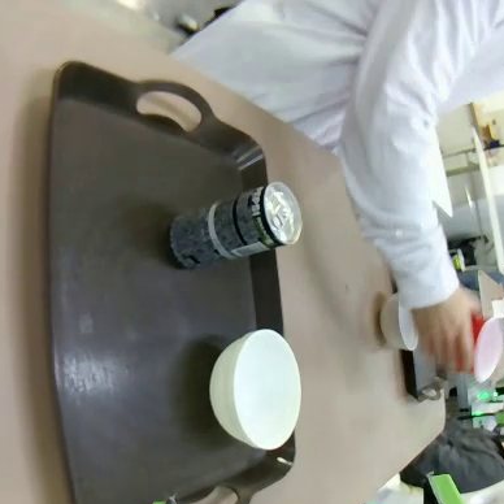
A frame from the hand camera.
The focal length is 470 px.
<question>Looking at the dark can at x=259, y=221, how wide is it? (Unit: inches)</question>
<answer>Around 1.9 in.</answer>
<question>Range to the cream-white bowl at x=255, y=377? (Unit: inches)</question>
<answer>Around 16.6 in.</answer>
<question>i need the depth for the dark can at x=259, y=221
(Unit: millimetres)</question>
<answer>Around 353 mm.</answer>
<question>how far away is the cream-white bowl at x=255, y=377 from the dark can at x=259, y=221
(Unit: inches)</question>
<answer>Around 5.7 in.</answer>
